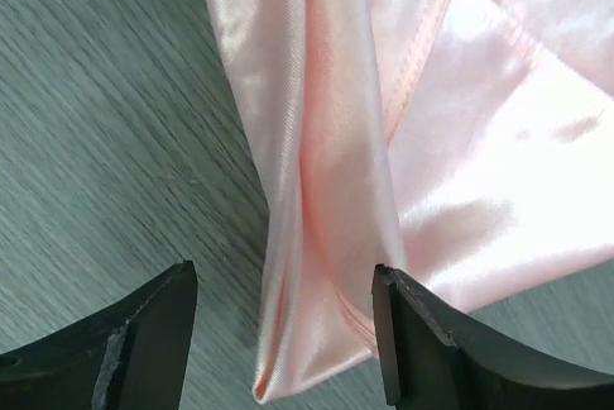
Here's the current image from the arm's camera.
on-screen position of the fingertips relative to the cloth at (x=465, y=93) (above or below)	below
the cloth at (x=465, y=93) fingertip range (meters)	0.09
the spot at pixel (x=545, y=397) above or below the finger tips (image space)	below
